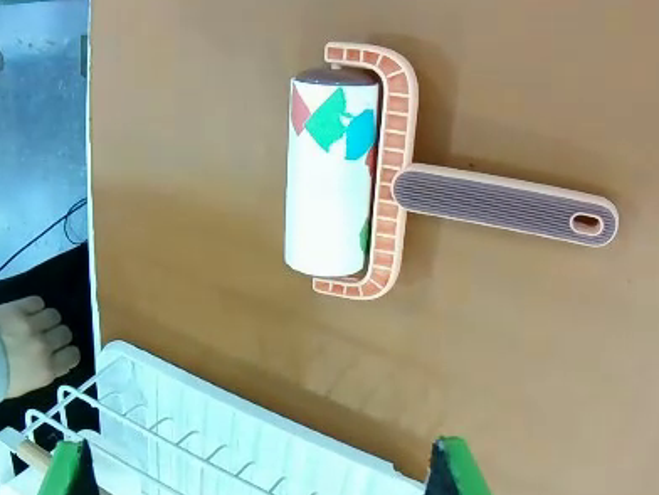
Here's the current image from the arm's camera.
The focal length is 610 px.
What size is the roll at x=333, y=100 along its longest edge? Roughly is fine.
11 centimetres

How wide do my fingers need to spread to hold the roll at x=333, y=100? Roughly is fine.
4 centimetres

Depth of the lint roller at x=520, y=206 from the viewer? Roughly is fine.
28 centimetres

